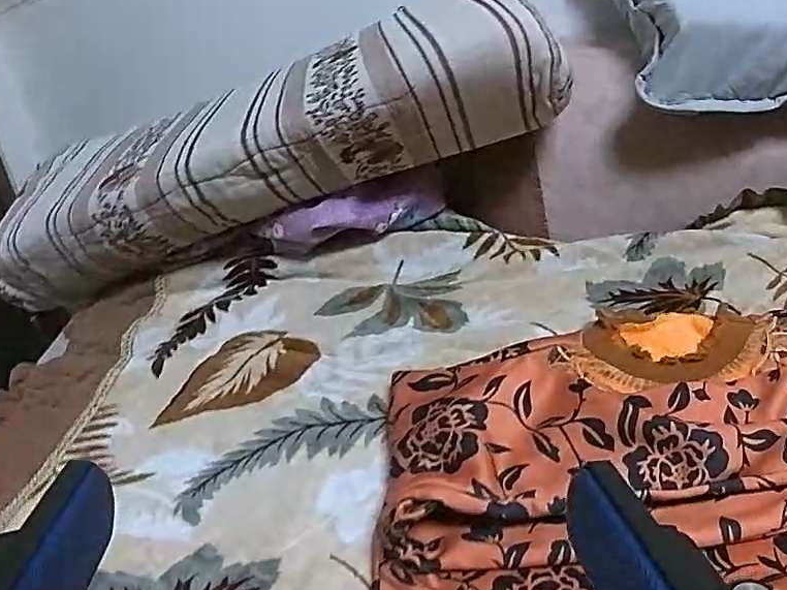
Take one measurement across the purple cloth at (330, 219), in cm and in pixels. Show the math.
Real size ≈ 22.1 cm
Endpoints: (263, 237), (443, 189)
Apparent size = √((443 − 263)² + (237 − 189)²) = 186 px
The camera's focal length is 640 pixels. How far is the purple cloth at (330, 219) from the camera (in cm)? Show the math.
Distance from the camera = focal length × real size / apparent size = 640 × 22.1 / 186 = 76.0 cm
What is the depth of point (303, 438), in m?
0.51
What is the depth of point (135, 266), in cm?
75.5
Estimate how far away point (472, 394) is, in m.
0.46
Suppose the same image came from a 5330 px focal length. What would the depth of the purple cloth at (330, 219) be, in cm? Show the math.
Distance from the camera = focal length × real size / apparent size = 5330 × 22.1 / 186 = 633.3 cm
